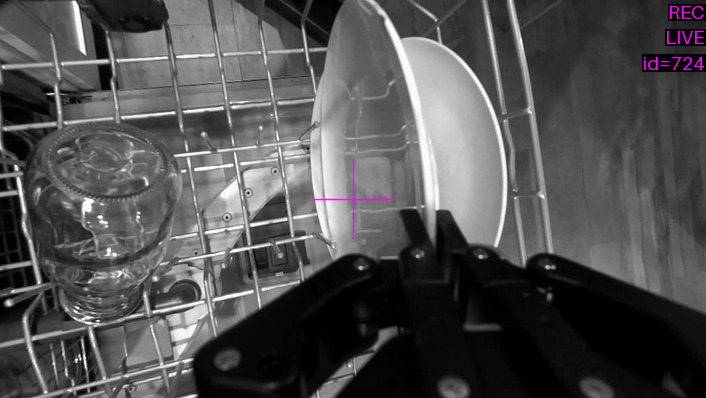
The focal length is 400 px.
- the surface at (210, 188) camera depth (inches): 15
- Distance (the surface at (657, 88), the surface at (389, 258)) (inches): 57
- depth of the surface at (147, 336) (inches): 15
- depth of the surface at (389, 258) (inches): 5
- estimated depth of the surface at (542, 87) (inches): 45
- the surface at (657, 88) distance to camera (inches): 48
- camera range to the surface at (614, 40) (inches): 47
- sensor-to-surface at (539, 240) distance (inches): 44
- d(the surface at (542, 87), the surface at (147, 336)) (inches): 45
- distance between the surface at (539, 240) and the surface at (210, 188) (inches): 39
